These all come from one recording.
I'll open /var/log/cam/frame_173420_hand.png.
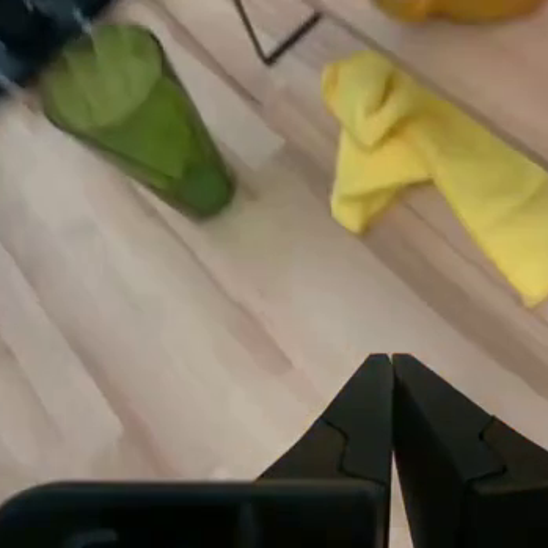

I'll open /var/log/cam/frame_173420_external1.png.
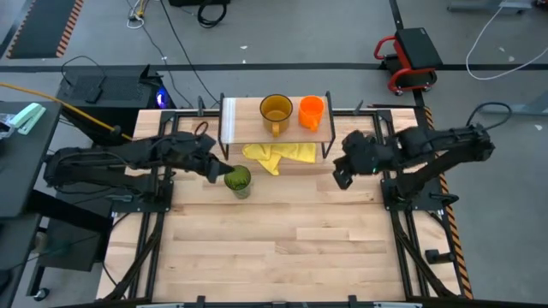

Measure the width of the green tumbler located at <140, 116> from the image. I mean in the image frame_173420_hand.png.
about 7.5 cm
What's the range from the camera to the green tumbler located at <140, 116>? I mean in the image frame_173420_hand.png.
about 33.3 cm
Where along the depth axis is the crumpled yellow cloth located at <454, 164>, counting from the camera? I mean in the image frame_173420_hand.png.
about 43.2 cm
